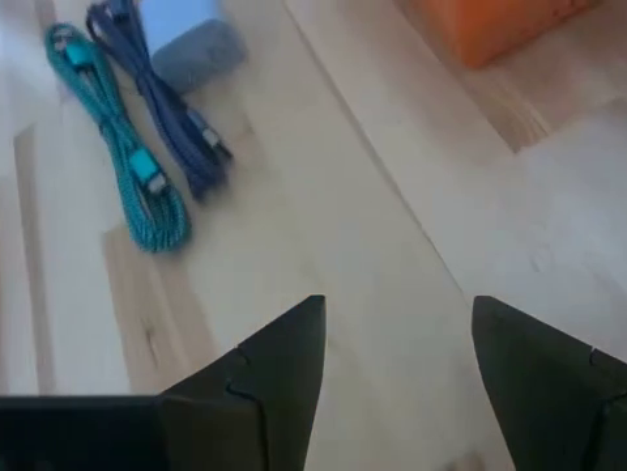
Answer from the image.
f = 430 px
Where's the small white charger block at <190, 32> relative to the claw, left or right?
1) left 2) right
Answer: 1) left
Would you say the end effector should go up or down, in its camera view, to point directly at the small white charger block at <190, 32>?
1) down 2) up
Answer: 2) up
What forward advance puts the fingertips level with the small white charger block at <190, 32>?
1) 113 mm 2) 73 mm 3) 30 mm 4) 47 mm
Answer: 1) 113 mm
